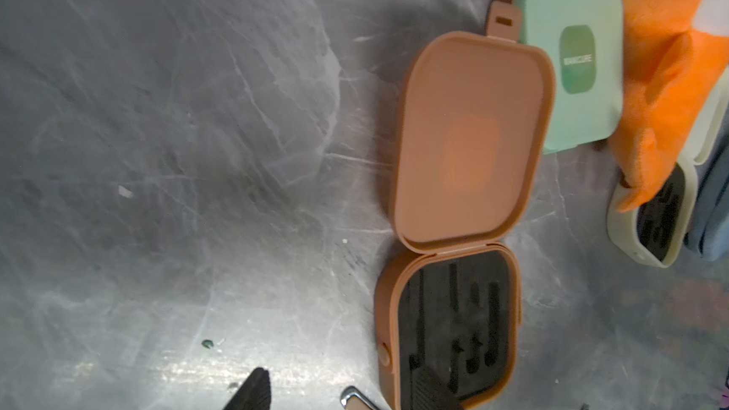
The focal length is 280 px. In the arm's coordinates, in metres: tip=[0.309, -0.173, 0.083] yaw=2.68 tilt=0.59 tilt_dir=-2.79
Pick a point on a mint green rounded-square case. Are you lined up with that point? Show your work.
Mint green rounded-square case: at (568, 1)
Where the gripper would land: (296, 310)
Error right in the picture ≈ 0.170 m
Error up in the picture ≈ 0.177 m
Picture right, in the arm's axes = (cos(yaw), sin(yaw)) = (cos(2.68), sin(2.68)) = (-0.895, 0.445)
Picture up, in the arm's axes = (-sin(yaw), cos(yaw)) = (-0.445, -0.895)
Move = error right × picture right + error up × picture up = 0.170 × (-0.895, 0.445) + 0.177 × (-0.445, -0.895) = (-0.231, -0.083) m
New position = tip + move = (0.309, -0.173) + (-0.231, -0.083) = (0.078, -0.256) m
Distance to move = √((-0.231)² + (-0.083)²) = 0.245 m
Lined up (within 0.02 m)? 0.245 ≥ 0.02, so no
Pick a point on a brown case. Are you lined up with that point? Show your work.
Brown case: at (481, 82)
Where the gripper would land: (296, 310)
Error right in the picture ≈ 0.092 m
Error up in the picture ≈ 0.117 m
Picture right, in the arm's axes = (cos(yaw), sin(yaw)) = (cos(2.68), sin(2.68)) = (-0.895, 0.445)
Picture up, in the arm's axes = (-sin(yaw), cos(yaw)) = (-0.445, -0.895)
Move = error right × picture right + error up × picture up = 0.092 × (-0.895, 0.445) + 0.117 × (-0.445, -0.895) = (-0.134, -0.064) m
New position = tip + move = (0.309, -0.173) + (-0.134, -0.064) = (0.175, -0.237) m
Distance to move = √((-0.134)² + (-0.064)²) = 0.148 m
Lined up (within 0.02 m)? 0.148 ≥ 0.02, so no
